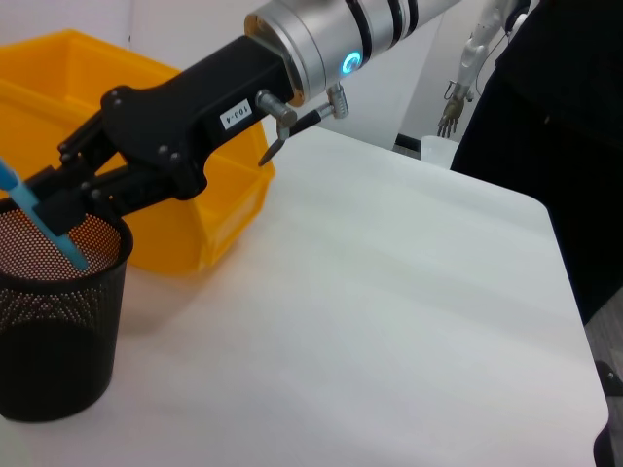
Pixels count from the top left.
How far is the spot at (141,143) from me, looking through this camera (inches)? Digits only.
11.7
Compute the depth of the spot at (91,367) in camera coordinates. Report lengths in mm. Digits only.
340
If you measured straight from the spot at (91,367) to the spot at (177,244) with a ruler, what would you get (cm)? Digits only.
12.4
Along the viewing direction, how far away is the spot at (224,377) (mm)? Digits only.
402
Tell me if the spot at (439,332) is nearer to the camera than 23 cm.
No.
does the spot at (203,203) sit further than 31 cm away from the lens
Yes.
